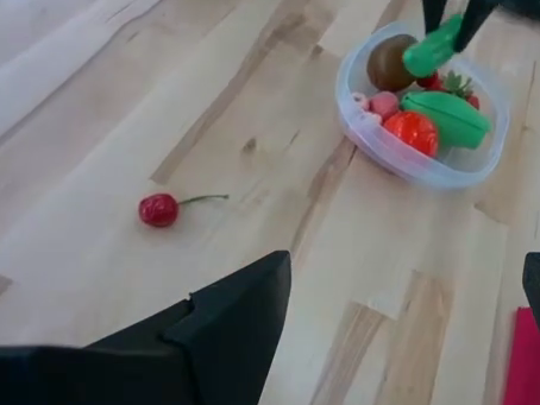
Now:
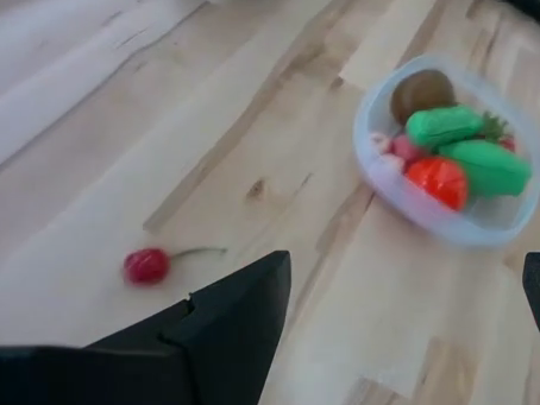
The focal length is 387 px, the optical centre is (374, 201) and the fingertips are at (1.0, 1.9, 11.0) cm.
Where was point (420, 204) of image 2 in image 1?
[398, 153]
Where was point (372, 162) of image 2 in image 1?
[354, 117]
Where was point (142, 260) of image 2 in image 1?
[154, 205]
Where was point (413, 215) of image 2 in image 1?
[392, 163]
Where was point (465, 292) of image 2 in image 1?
[442, 230]
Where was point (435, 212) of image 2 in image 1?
[412, 159]
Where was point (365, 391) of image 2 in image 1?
[357, 314]
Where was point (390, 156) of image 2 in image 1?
[369, 112]
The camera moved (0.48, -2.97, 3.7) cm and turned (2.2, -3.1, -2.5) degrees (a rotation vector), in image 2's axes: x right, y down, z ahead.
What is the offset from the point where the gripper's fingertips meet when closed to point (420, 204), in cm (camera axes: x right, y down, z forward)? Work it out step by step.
Same point in image 1: (398, 153)
Lens distortion: small
Without the rotation = (398, 153) rotated by (-2.2, 3.1, 2.5) degrees = (421, 169)
Shift in y = 169 - 204 = -35 px
Pixels from centre = 169 - 201 = -32 px
Depth = (focal length · move down - pixels from centre · move ahead) / shift = (387 · (-2.97) - (-32) · 3.7) / (-35) = (-1149.39 - (-118.4)) / (-35) = -1030.99 / (-35) = 29.5 cm
Right of the camera = (x - centre x) · depth / focal length = (420 - 374) · 29.5 / 387 = 3.5 cm
Down from the camera = (y - centre y) · depth / focal length = (204 - 201) · 29.5 / 387 = 0.2 cm
Offset = (right, down, depth) - fingertips = (3.5, 0.2, 29.5) - (1.0, 1.9, 11.0) = (2.5, -1.7, 18.5) cm
If I closed now, would that point be between the fingertips? no
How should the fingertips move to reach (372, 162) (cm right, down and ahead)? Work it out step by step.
Same point in image 1: (354, 117)
Lens distortion: small
Without the rotation = (354, 117) rotated by (-2.2, 3.1, 2.5) degrees = (378, 132)
Shift in y = 132 - 162 = -30 px
Pixels from centre = 132 - 201 = -69 px
Depth = (focal length · move down - pixels from centre · move ahead) / shift = (387 · (-2.97) - (-69) · 3.7) / (-30) = (-1149.39 - (-255.3)) / (-30) = -894.09 / (-30) = 29.8 cm
Right of the camera = (x - centre x) · depth / focal length = (372 - 374) · 29.8 / 387 = -0.2 cm
Down from the camera = (y - centre y) · depth / focal length = (162 - 201) · 29.8 / 387 = -3.0 cm
Offset = (right, down, depth) - fingertips = (-0.2, -3.0, 29.8) - (1.0, 1.9, 11.0) = (-1.2, -4.9, 18.8) cm
If I closed now, would that point be between the fingertips? no
